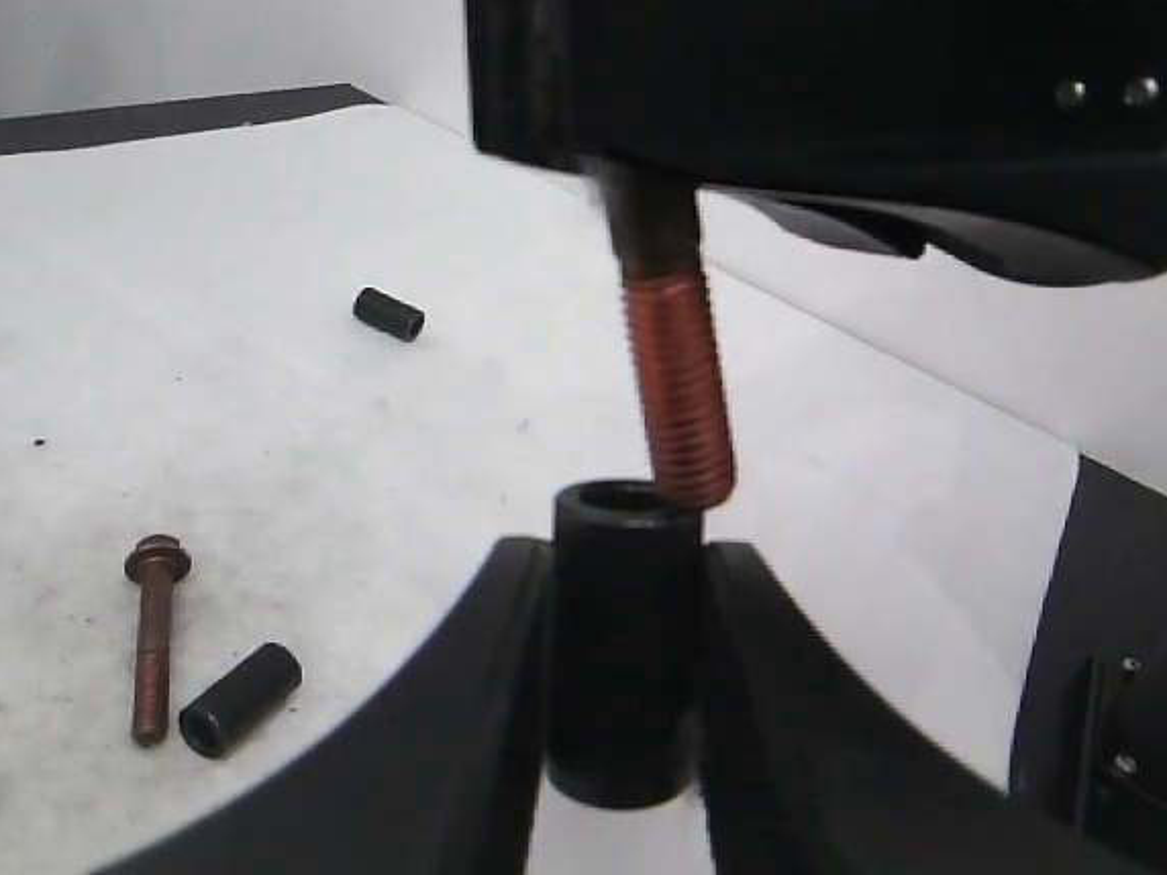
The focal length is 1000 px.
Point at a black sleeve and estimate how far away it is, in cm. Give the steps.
Location: (627, 633)
Endpoints: (619, 809), (631, 481)
Apparent size = √((631 − 619)² + (809 − 481)²) = 328 px
Physical size ≈ 3.5 cm
Depth = focal length × physical size ÷ apparent size = 1000 × 3.5 ÷ 328 = 10.7 cm
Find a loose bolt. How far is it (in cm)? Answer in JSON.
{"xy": [154, 633], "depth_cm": 31.2}
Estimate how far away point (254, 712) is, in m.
0.296
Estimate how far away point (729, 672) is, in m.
0.094
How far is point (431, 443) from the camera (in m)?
0.454
